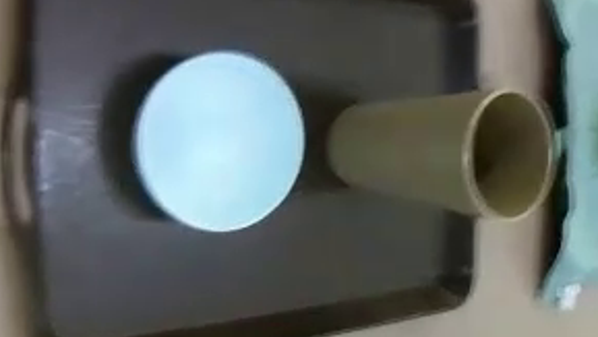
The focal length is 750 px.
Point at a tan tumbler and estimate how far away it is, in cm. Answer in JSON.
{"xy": [507, 139], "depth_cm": 52.1}
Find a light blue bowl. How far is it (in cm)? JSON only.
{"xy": [218, 133], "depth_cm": 49.5}
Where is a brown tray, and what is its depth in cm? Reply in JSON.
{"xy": [135, 290], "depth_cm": 50.4}
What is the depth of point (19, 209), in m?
0.42
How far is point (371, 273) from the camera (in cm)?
62.6
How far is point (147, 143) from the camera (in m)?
0.45
